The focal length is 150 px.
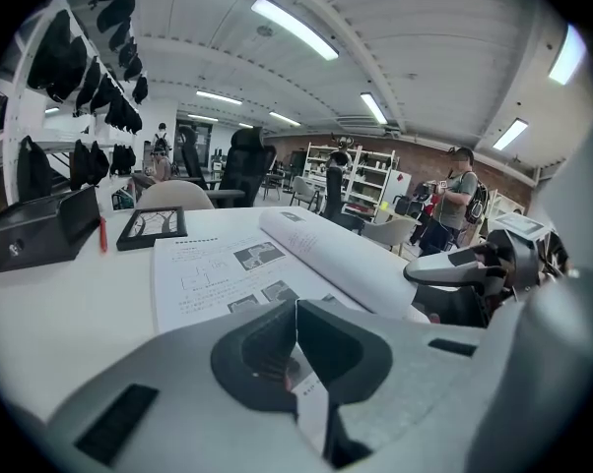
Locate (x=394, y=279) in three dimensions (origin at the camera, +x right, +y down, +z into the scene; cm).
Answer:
(10.7, 4.9, 14.4)

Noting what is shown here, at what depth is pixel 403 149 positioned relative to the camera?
3.147 metres

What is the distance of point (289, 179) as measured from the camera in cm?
488.7

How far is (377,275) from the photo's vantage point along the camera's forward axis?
0.150 metres

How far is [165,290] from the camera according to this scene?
0.111 meters

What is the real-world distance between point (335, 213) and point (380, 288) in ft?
4.794

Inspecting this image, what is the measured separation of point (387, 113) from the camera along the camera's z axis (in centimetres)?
253.2

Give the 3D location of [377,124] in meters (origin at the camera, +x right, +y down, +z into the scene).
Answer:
(2.188, -2.954, 3.055)

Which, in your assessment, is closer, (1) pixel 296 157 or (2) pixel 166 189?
(2) pixel 166 189

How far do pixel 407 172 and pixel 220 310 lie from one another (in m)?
4.652

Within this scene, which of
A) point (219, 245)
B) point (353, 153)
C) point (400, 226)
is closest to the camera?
point (219, 245)

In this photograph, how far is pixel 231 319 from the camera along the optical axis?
0.069 m

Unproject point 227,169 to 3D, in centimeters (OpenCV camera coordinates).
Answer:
(-52.7, -50.6, 99.7)

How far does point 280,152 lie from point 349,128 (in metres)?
2.585

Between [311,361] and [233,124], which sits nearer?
[311,361]

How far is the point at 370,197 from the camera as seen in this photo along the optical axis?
12.393 ft

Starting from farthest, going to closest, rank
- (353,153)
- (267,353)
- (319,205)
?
(353,153) > (319,205) > (267,353)

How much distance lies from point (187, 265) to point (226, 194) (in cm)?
57.6

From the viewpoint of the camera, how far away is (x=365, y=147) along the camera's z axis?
369.0 centimetres

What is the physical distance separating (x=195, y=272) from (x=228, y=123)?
21.293ft

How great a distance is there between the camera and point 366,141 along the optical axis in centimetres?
365.4

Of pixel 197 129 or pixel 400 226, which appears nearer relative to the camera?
pixel 400 226

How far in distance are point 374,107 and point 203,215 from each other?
136.12 inches
